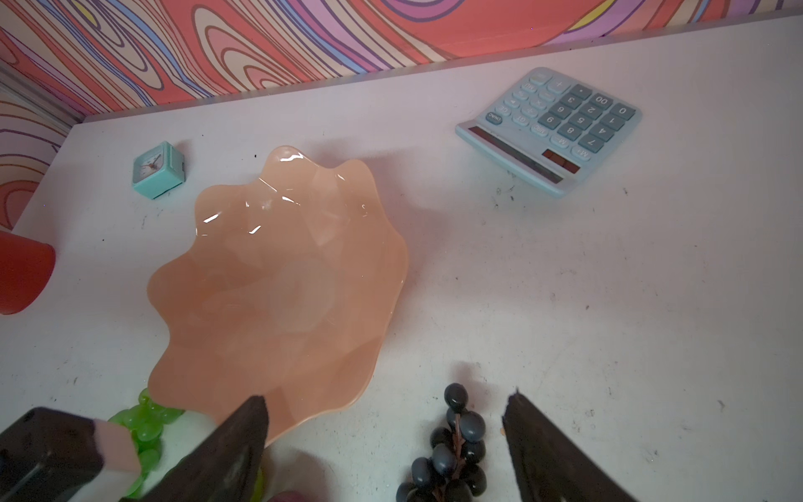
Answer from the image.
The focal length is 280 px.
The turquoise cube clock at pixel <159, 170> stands 31 mm high.
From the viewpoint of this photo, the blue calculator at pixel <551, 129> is 275 mm away.
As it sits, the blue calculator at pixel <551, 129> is 44 mm tall.
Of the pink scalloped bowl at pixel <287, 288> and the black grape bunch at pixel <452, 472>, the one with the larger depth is the pink scalloped bowl.
